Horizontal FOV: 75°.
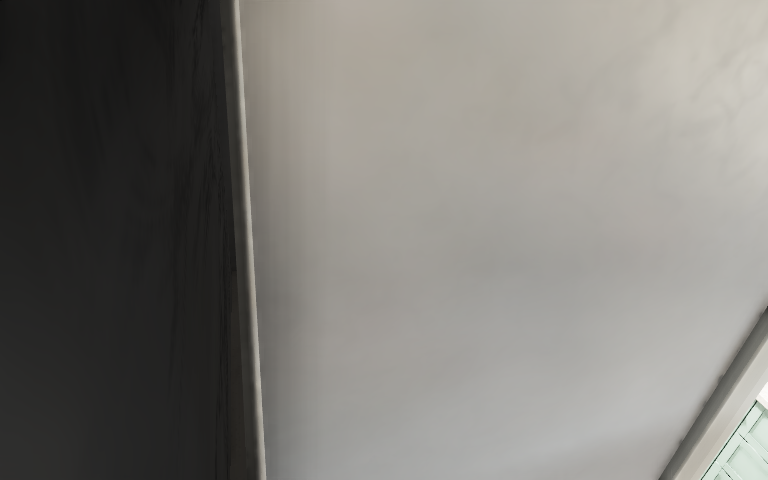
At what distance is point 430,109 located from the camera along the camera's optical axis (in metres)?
0.273

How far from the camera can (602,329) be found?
1.353 feet

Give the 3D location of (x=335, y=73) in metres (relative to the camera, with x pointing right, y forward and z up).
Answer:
(-0.024, 0.250, 0.083)

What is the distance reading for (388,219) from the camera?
0.304 m

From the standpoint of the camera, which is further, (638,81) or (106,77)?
(106,77)

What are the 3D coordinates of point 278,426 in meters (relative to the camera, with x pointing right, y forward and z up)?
(-0.079, 0.379, -0.140)

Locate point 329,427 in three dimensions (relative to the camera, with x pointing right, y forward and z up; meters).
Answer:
(-0.043, 0.394, -0.147)

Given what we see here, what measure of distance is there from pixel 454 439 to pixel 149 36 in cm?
86.5

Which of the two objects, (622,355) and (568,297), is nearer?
(568,297)

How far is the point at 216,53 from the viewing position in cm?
285.3

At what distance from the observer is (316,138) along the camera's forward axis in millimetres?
266

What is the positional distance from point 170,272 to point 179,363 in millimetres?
196

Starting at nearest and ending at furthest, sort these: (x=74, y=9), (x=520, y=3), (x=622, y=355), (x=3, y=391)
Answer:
(x=520, y=3) → (x=3, y=391) → (x=622, y=355) → (x=74, y=9)

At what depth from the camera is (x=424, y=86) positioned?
26.5 centimetres

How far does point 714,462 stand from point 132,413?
231.8cm

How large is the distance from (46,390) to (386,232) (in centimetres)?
29.9

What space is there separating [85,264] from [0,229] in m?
0.171

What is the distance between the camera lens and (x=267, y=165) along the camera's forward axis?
0.876ft

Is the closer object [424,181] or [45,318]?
[424,181]

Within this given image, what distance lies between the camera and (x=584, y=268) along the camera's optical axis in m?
0.368

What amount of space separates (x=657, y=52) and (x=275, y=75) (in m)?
0.215

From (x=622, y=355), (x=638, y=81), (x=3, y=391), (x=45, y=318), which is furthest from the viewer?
(x=622, y=355)

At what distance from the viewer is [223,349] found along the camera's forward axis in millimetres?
2344
